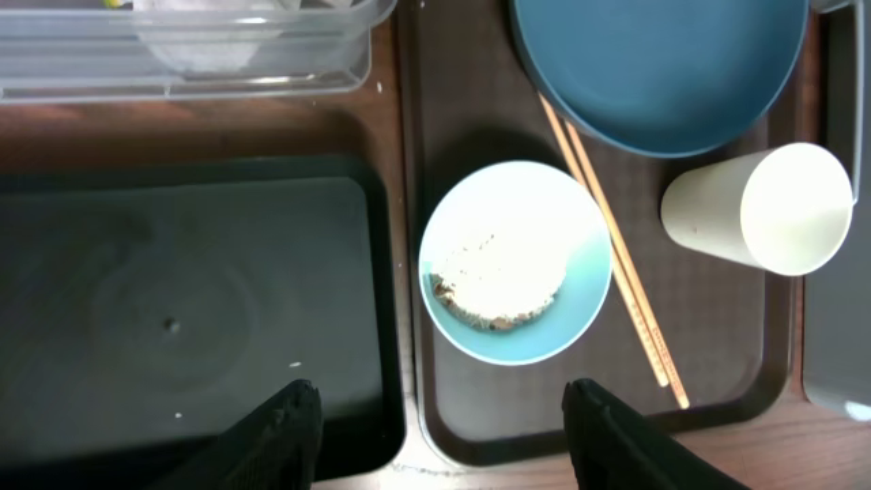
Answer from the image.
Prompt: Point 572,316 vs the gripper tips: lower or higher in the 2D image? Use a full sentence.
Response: In the 2D image, point 572,316 appears higher than the gripper tips.

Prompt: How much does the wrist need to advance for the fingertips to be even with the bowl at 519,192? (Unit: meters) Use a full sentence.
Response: To be level with the bowl at 519,192, the gripper must still advance 0.194 m.

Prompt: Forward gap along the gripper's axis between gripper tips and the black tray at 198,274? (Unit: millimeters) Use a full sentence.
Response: The forward distance from the fingertips along the tool axis to the black tray at 198,274 is 162 mm.

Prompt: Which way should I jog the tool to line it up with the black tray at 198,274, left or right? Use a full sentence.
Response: To reach the black tray at 198,274, the hand has to go left.

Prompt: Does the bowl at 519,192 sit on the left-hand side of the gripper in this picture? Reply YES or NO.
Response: NO

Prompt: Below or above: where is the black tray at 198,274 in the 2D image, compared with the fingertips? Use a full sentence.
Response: The black tray at 198,274 appears above the fingertips in the 2D image.

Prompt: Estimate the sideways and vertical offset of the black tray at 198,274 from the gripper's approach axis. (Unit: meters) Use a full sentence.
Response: The sideways and vertical offset from the gripper's axis to the black tray at 198,274 is 0.146 m to the left and 0.061 m down.

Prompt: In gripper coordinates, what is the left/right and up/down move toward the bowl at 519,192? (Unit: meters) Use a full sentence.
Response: The in-plane displacement from the gripper axis to the bowl at 519,192 amounts to 0.051 m to the right and 0.020 m down.

